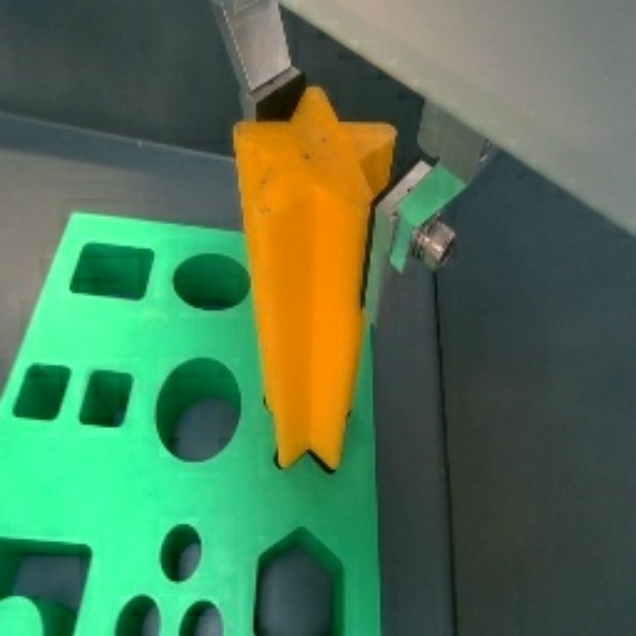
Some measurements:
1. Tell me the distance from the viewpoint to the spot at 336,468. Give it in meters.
0.23 m
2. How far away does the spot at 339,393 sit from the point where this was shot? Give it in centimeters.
18 cm
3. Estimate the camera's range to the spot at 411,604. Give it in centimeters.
26 cm
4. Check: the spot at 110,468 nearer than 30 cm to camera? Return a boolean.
true
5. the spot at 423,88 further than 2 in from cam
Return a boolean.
true
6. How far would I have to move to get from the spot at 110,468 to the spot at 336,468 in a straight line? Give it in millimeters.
132 mm
